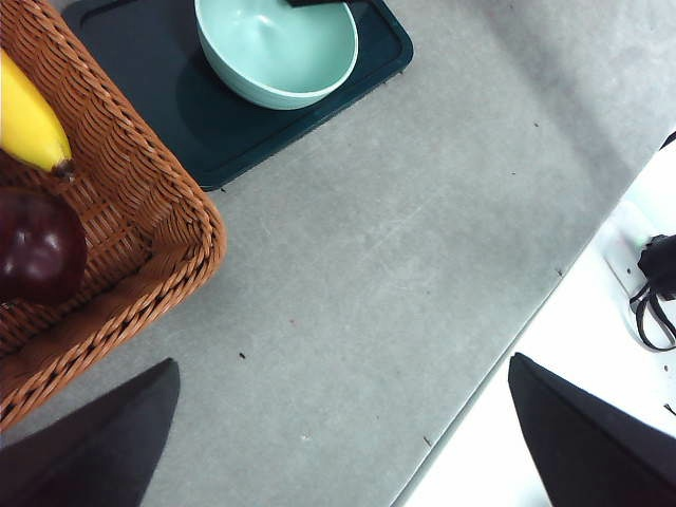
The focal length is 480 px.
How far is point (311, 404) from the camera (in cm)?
34.6
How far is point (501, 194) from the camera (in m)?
0.472
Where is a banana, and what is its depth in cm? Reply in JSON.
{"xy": [34, 137], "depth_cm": 27.2}
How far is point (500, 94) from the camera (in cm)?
50.7
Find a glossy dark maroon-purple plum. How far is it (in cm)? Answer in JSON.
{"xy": [43, 245], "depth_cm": 24.4}
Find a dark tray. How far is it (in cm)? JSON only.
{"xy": [144, 42], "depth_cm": 36.2}
